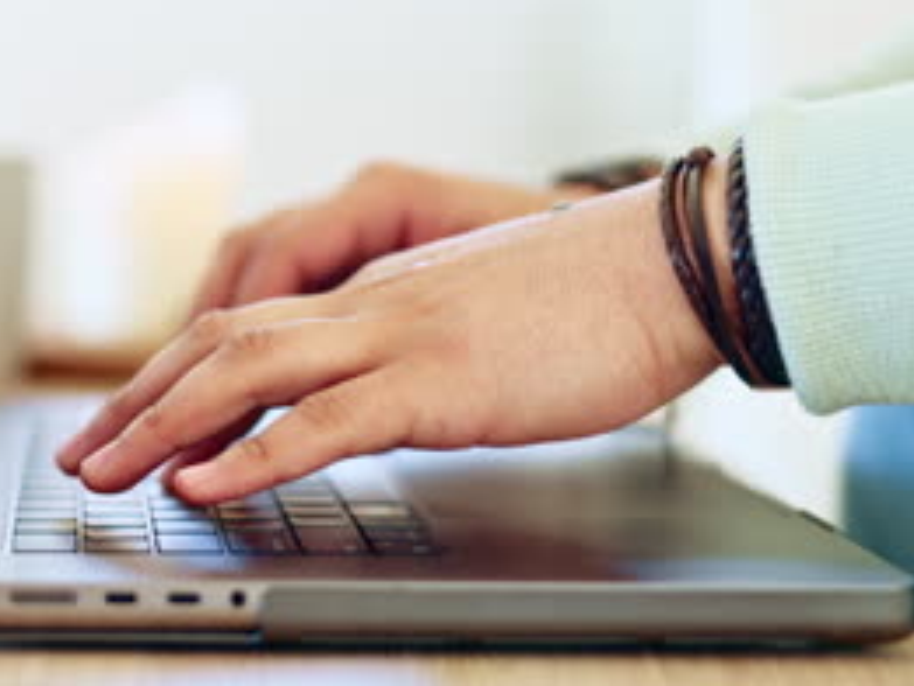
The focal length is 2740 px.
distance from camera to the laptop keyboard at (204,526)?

64.0 centimetres

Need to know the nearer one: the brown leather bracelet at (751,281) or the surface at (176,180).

The brown leather bracelet at (751,281)

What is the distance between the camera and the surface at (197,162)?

133.6 centimetres

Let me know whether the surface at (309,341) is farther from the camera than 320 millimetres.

Yes

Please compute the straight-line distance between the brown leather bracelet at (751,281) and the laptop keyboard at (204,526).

13.8 centimetres

